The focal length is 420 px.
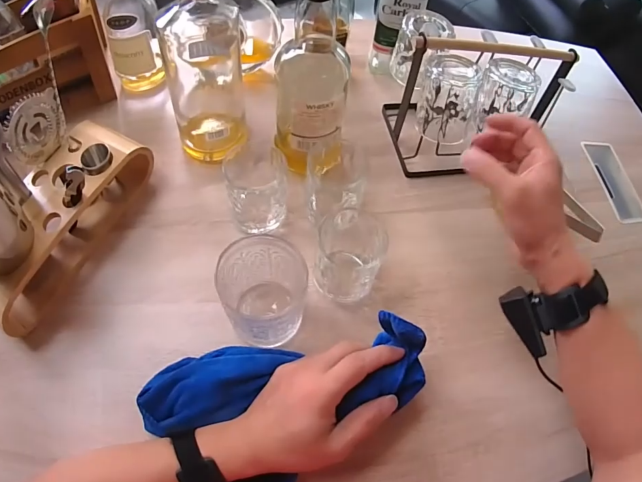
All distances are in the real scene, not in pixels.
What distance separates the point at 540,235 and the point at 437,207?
19.8cm

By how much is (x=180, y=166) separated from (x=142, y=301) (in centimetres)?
18.4

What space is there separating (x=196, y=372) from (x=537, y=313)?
31.4 cm

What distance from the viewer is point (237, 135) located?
50.6 centimetres

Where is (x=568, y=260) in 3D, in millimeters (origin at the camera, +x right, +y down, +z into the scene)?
(211, 18, 311)

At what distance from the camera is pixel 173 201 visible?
479mm

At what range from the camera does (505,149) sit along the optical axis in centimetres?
38.3

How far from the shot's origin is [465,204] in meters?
0.51

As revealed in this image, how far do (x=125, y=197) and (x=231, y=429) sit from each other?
0.31m

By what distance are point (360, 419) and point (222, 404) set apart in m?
0.12

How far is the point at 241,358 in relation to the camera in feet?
1.19

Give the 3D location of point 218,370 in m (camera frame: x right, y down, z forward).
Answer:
(-0.090, 0.116, 0.350)

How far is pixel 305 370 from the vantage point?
326 mm

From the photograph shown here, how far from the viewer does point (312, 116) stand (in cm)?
42.4

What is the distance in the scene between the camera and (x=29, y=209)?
0.38 m

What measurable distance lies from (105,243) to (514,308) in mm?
441

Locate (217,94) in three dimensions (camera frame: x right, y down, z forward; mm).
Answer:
(-135, -191, 510)

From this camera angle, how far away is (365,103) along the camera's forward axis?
1.922ft
